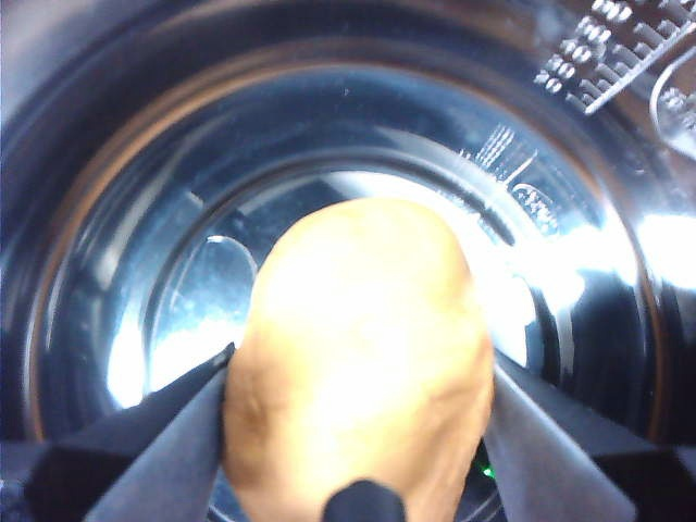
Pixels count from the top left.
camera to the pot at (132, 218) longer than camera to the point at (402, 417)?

Yes.

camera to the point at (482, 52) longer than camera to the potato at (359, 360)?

Yes.

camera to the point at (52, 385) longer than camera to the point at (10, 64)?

Yes.

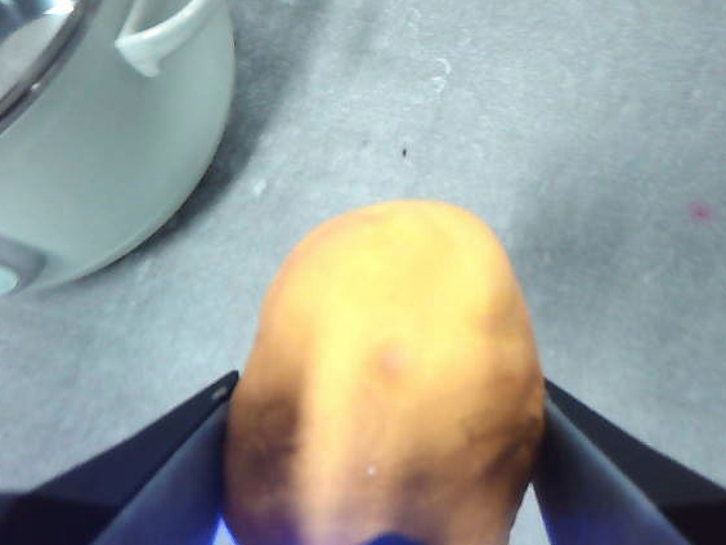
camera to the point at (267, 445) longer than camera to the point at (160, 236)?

No.

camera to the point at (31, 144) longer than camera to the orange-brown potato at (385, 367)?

Yes.

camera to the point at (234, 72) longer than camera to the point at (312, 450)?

Yes.

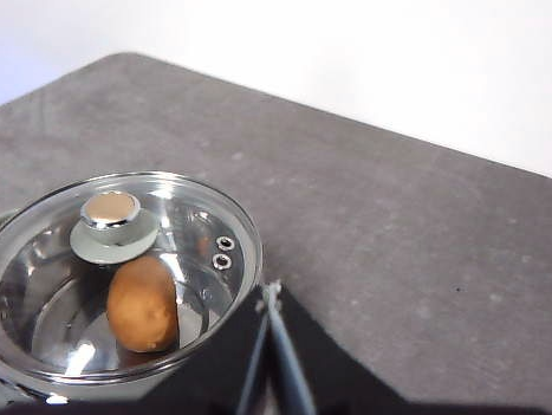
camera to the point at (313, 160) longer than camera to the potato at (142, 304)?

Yes.

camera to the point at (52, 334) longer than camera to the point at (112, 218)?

Yes.

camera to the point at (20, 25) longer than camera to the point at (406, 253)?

Yes.

